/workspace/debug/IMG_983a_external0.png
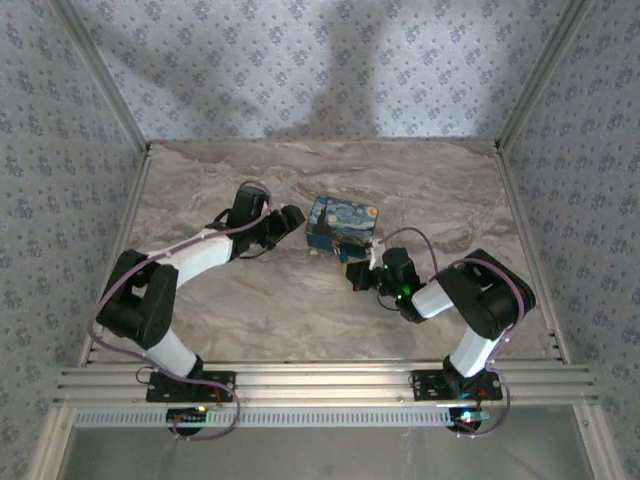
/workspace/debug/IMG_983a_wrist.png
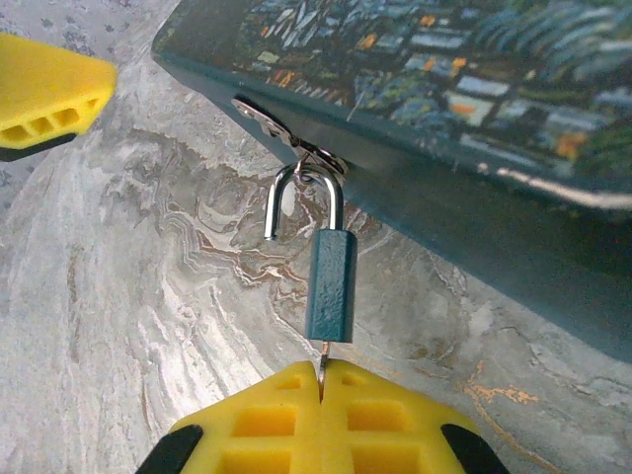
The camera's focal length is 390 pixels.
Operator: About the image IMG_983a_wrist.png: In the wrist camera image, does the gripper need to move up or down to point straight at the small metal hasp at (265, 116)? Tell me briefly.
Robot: That's a move up.
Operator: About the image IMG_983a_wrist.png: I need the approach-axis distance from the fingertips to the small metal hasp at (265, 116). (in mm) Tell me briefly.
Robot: I'd say 31 millimetres.
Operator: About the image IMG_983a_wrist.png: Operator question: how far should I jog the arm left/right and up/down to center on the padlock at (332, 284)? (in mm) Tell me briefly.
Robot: The offset is 2 millimetres to the right and 26 millimetres up.
